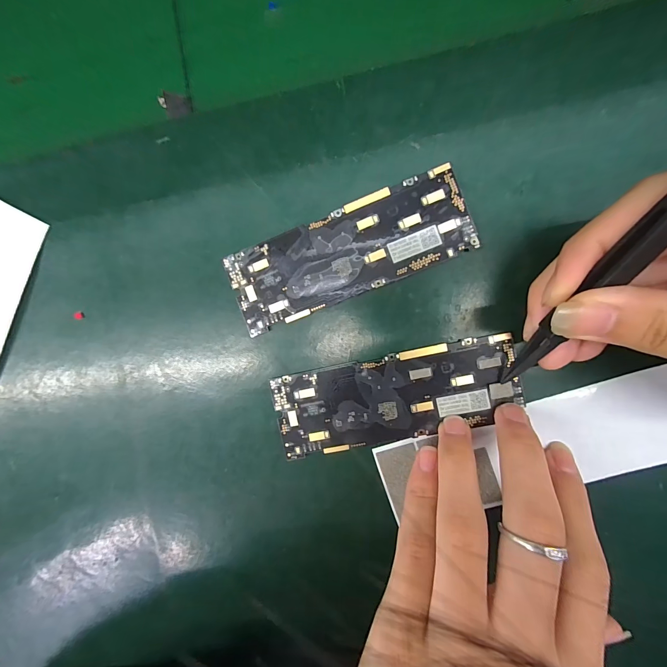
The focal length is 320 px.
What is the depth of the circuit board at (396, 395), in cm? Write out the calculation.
Opposite edges: (279, 426), (518, 379)
Actual size ≈ 12.6 cm
Apparent size = √((518 − 279)² + (426 − 379)²) = 244 px
Distance = focal length × actual size / apparent size = 320 × 12.6 / 244 = 16.5 cm
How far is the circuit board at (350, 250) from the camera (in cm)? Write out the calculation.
Opposite edges: (237, 297), (466, 205)
Actual size ≈ 12.7 cm
Apparent size = √((466 − 237)² + (297 − 205)²) = 247 px
Distance = focal length × actual size / apparent size = 320 × 12.7 / 247 = 16.5 cm
